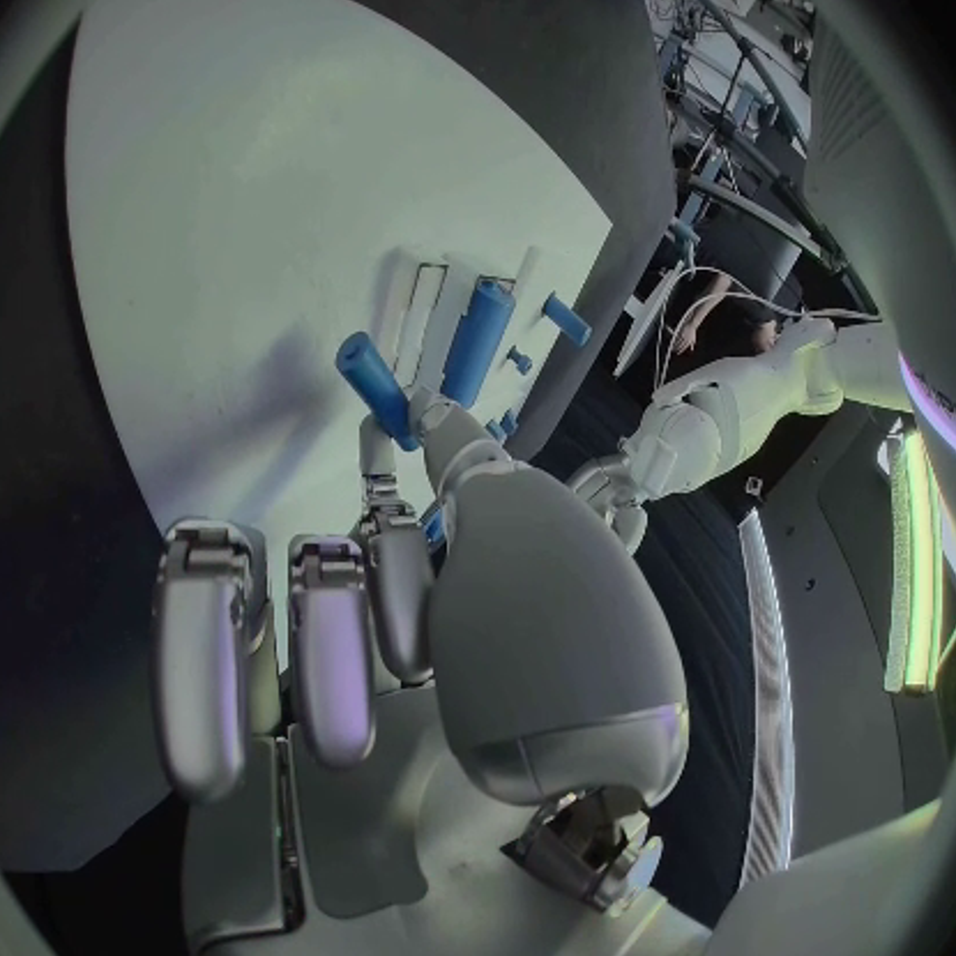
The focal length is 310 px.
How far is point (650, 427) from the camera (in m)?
0.330
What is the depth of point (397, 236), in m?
0.111
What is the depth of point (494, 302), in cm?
14.5
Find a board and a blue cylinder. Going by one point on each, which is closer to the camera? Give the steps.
Board: pixel (222, 208), depth ~ 5.9 cm
Blue cylinder: pixel (478, 335), depth ~ 15.5 cm
Comparison: 5.9 < 15.5
Closer to the camera: board
